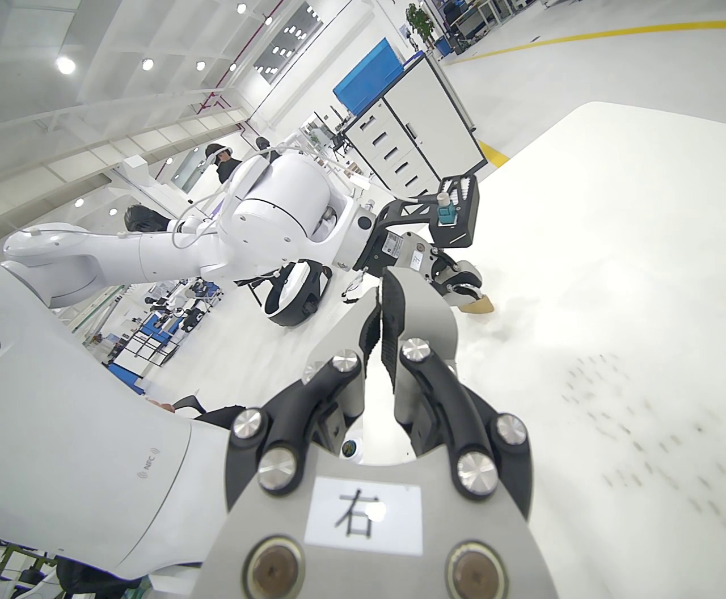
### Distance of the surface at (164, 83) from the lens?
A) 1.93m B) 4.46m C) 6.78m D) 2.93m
B

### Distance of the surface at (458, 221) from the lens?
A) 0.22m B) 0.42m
A

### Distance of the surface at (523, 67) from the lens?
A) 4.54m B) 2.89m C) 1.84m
B

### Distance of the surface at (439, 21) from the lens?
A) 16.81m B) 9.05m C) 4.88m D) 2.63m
C

